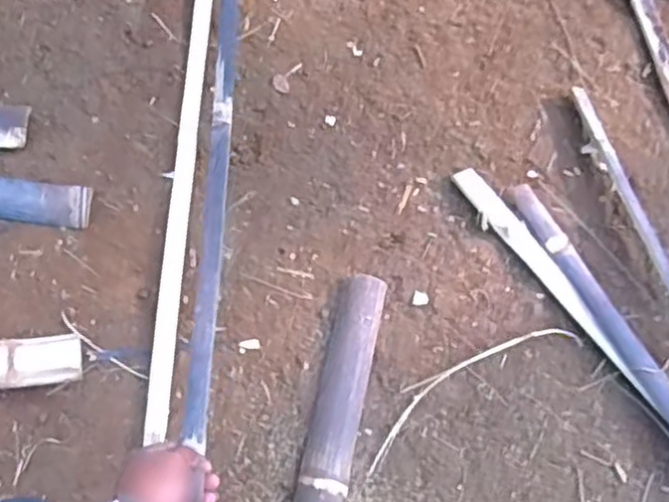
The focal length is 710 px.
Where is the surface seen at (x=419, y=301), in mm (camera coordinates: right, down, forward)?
(100, 64, 905)

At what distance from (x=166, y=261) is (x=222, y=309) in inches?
3.66

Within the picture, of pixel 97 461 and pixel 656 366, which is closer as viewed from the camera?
pixel 97 461

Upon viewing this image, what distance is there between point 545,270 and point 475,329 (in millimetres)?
129

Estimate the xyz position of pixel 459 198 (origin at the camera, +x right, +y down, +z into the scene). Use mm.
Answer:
(160, -69, 999)

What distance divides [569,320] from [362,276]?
0.861ft

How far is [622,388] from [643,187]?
308mm

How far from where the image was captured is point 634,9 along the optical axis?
1208 mm

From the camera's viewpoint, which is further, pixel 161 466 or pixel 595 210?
pixel 595 210

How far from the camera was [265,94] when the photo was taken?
3.295ft

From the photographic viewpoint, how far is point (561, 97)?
110.6 cm

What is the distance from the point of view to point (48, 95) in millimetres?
917

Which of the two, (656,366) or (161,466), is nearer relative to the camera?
(161,466)

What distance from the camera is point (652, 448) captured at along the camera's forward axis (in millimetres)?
902

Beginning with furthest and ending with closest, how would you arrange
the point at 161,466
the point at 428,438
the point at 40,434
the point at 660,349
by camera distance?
the point at 660,349, the point at 428,438, the point at 40,434, the point at 161,466

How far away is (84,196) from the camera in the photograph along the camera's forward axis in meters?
0.86

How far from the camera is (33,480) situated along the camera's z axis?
0.72 meters

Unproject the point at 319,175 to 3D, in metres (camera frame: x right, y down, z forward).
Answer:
(-0.024, -0.101, 0.972)

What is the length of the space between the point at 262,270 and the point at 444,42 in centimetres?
46.7

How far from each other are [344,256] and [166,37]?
1.363ft

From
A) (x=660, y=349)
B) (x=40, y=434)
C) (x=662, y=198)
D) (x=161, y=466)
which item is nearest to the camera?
(x=161, y=466)

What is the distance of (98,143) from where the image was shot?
91.4cm

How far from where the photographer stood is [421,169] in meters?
1.01
